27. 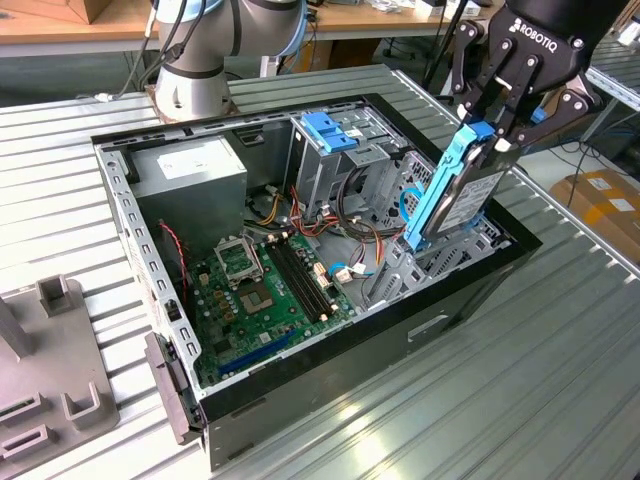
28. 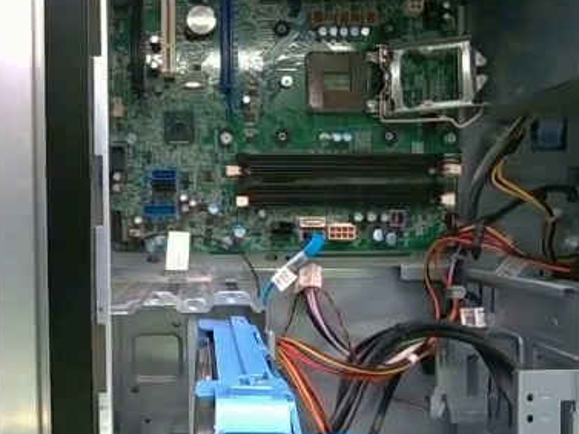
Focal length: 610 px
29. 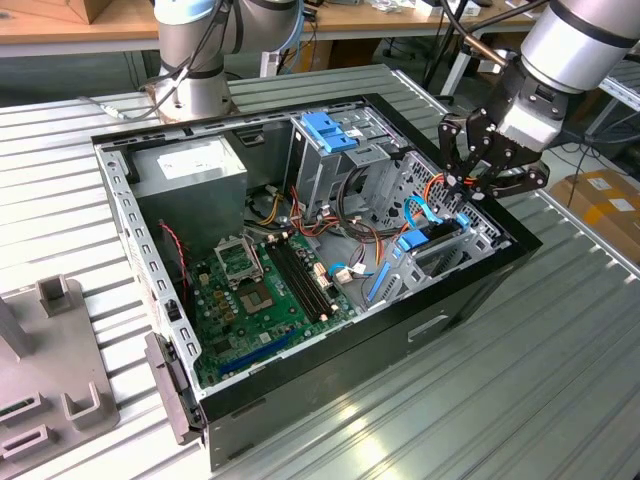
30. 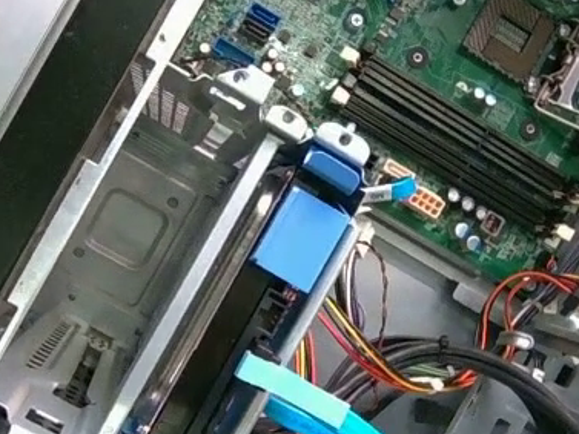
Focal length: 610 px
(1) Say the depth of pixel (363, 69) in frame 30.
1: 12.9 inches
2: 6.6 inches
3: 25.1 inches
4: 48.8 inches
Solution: 1
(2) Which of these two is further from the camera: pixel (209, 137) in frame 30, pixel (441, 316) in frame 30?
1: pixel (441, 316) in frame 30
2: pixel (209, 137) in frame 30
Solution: 1
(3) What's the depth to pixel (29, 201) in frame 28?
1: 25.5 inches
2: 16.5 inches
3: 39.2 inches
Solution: 2
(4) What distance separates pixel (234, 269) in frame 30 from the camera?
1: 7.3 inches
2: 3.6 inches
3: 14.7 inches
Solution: 1
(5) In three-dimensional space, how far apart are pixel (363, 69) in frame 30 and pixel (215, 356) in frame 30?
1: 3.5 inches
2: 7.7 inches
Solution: 2
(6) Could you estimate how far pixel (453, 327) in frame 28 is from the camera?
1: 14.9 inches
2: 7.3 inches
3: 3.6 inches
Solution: 1
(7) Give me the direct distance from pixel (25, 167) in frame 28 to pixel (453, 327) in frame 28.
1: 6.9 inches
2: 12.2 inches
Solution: 2
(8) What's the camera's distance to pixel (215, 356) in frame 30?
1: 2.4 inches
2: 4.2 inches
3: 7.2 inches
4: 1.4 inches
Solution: 3
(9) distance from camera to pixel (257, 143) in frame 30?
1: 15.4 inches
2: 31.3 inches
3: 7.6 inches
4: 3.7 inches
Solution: 3
